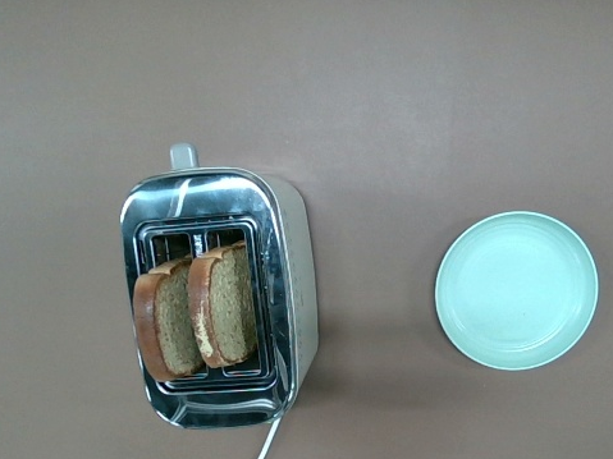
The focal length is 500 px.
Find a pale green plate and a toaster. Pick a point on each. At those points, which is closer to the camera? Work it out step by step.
Pale green plate: at (517, 290), depth: about 62.0 cm
Toaster: at (289, 280), depth: about 46.1 cm
Comparison: 46.1 < 62.0
Closer to the camera: toaster
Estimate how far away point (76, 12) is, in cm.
59.3
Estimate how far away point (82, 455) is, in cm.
69.4
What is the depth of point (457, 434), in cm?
66.1
